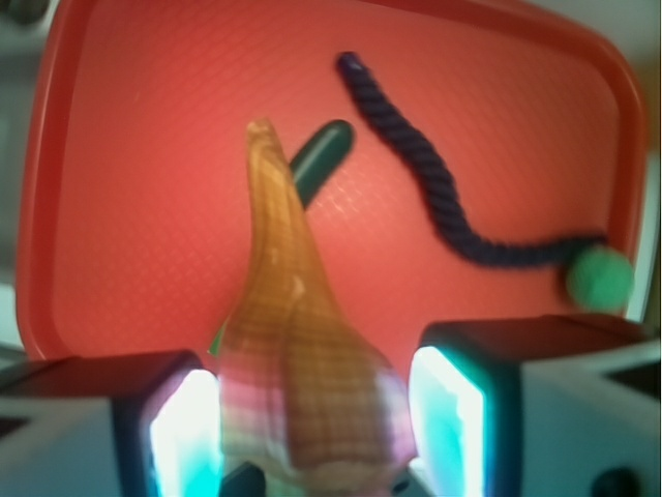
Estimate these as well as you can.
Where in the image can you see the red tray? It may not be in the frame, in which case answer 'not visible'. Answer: x=134, y=177
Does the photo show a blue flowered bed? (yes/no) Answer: no
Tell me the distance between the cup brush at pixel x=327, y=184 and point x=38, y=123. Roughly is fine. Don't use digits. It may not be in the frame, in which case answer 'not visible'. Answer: not visible
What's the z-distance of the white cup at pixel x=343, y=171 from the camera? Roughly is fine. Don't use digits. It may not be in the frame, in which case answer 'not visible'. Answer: not visible
